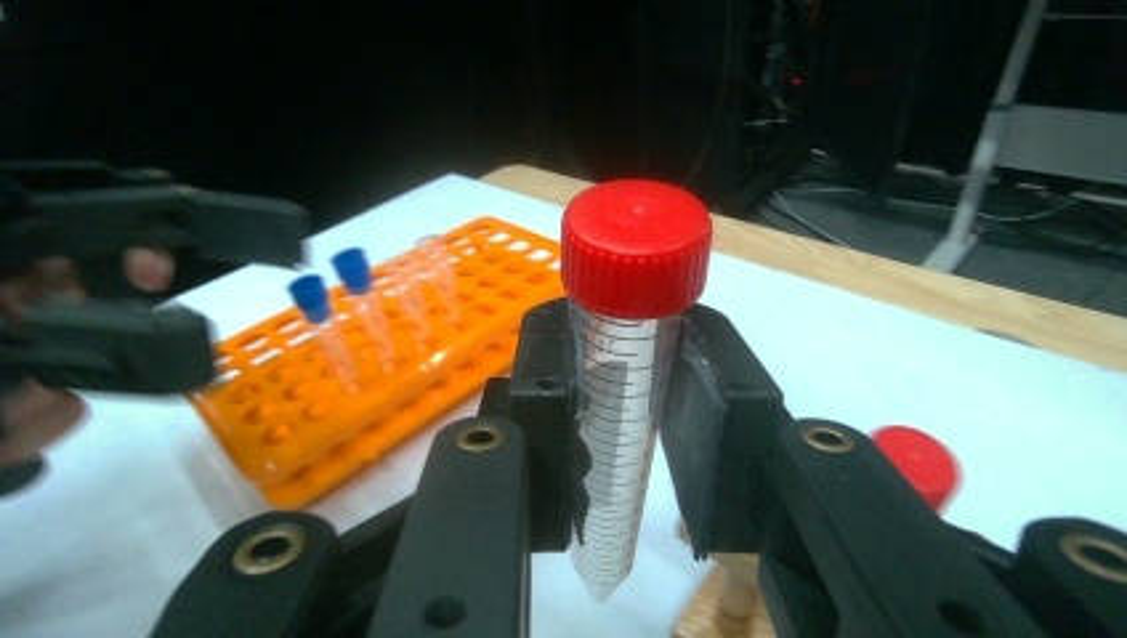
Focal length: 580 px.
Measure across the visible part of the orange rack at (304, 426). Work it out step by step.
True size ≈ 23.6 cm
Opposite edges: (224, 449), (552, 241)
Size in pixels = √((552 - 224)² + (449 - 241)²) = 388 px
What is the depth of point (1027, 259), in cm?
146.7
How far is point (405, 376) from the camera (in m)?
0.311
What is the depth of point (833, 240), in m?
1.647
